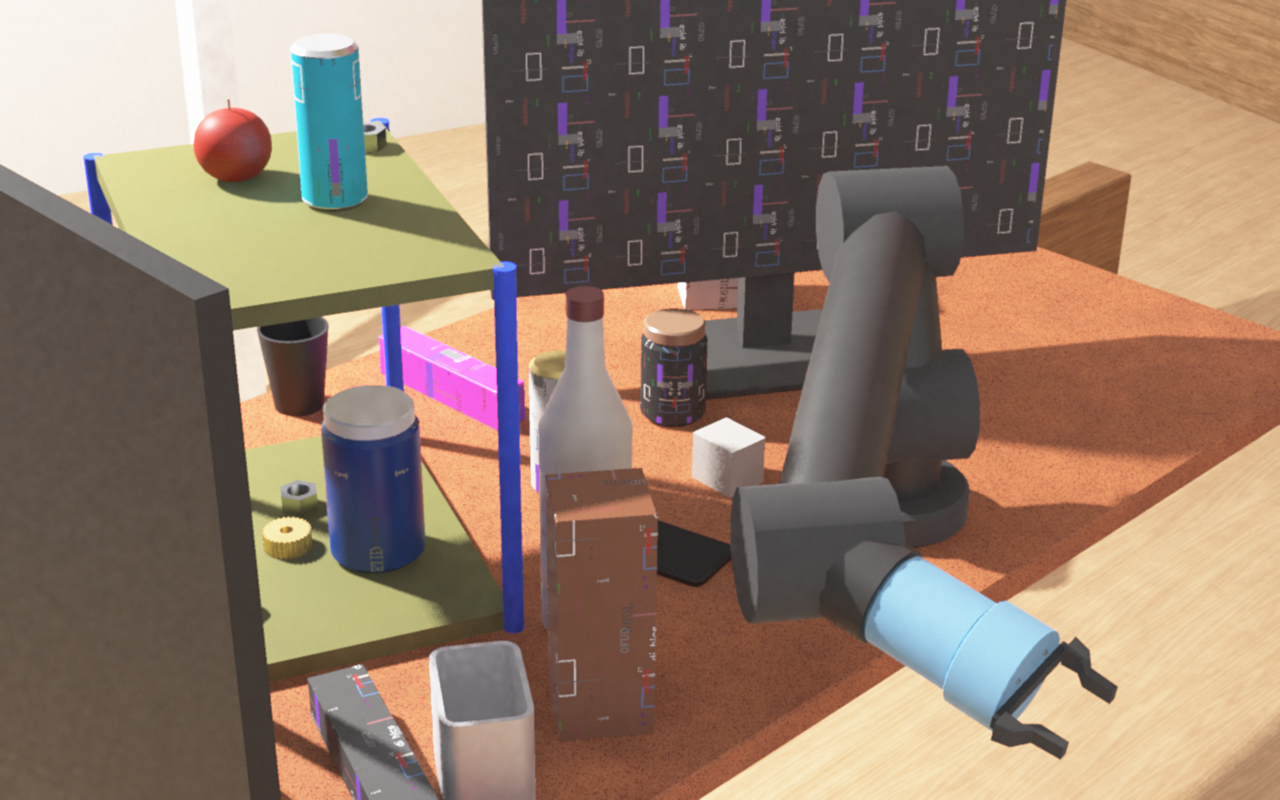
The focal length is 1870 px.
The estimated distance from the can at pixel (329, 122) to the jar at pixel (673, 367) is 1.6 feet.
The distance between the camera and the gear at pixel (287, 538) comes out to 5.3 feet.
Looking through the camera, the point at (874, 424) is about 4.8 feet away.
The point at (114, 145) sits deeper in the scene than the can at pixel (329, 122), by 10.6 feet.
Relative to the camera, the box at pixel (450, 377) sits at a depth of 6.2 feet.
From the lens, the jar at pixel (673, 367) is about 6.0 feet away.
A straight line from the box at pixel (450, 377) to the gear at pixel (287, 538) would be 1.1 feet long.
Looking through the camera, the point at (228, 8) is about 10.8 feet away.
